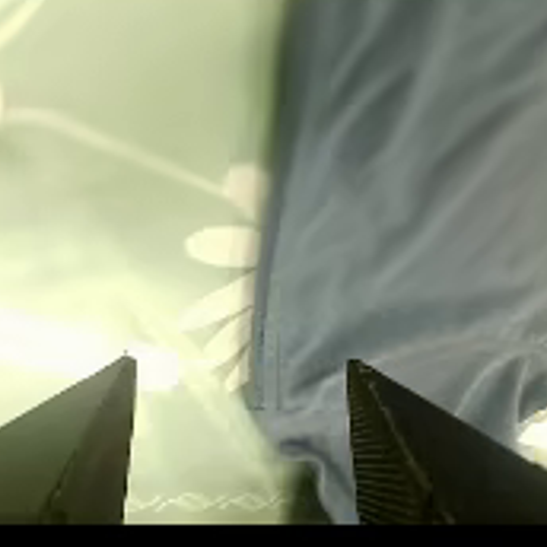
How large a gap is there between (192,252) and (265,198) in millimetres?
26

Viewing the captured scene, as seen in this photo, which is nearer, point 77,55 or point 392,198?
point 77,55

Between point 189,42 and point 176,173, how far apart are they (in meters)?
0.033

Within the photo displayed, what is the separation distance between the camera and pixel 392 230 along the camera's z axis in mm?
266

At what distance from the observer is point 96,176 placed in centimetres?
17.7

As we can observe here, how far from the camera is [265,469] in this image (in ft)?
0.988

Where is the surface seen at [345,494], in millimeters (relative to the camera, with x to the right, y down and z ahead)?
(32, 100, 347)

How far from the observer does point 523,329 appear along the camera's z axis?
0.376m

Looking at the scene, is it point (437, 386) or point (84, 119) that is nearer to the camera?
point (84, 119)

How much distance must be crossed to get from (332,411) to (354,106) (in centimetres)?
13.4

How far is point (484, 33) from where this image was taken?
239 millimetres

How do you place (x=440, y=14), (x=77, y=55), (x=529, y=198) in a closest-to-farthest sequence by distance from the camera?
(x=77, y=55) < (x=440, y=14) < (x=529, y=198)

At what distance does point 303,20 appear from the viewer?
188 mm

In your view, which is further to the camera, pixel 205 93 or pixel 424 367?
pixel 424 367

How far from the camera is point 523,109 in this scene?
0.896 ft

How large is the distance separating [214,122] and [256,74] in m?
0.015

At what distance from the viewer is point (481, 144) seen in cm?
27.0

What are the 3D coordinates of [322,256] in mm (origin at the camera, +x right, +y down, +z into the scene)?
(16, -6, 250)

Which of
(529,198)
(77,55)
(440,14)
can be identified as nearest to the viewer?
(77,55)

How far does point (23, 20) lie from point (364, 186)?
0.124 metres

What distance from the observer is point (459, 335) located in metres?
0.341

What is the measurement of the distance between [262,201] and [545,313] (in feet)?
0.720

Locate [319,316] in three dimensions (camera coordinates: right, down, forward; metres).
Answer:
(0.016, 0.015, 0.269)
